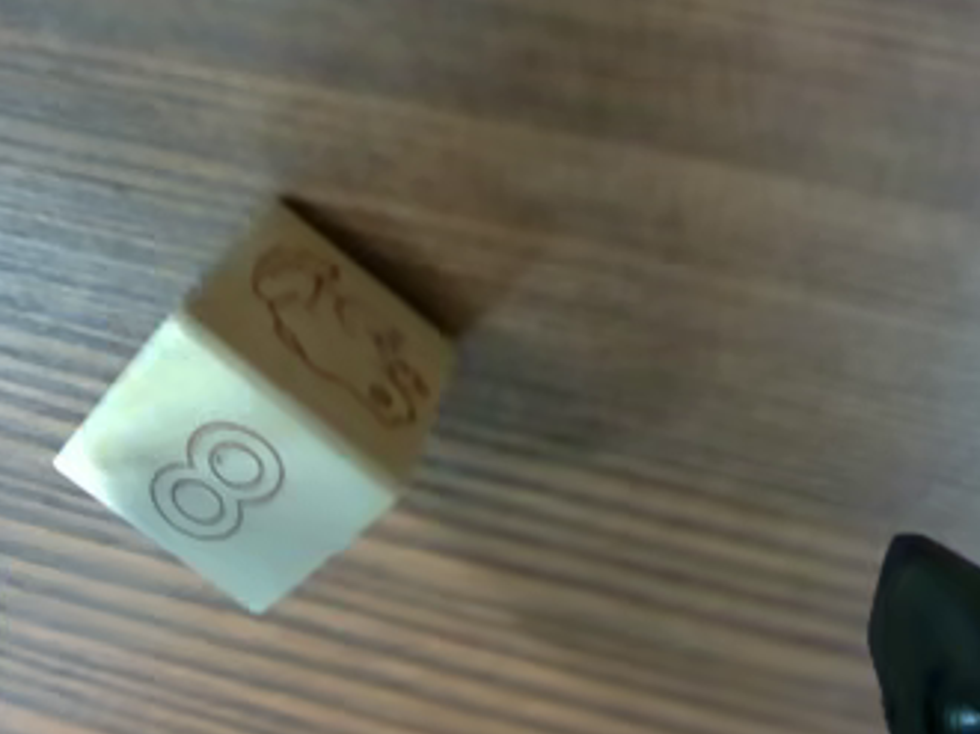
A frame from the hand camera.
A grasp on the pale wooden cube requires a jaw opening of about 3 centimeters.
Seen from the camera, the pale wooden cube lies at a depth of 10 centimeters.
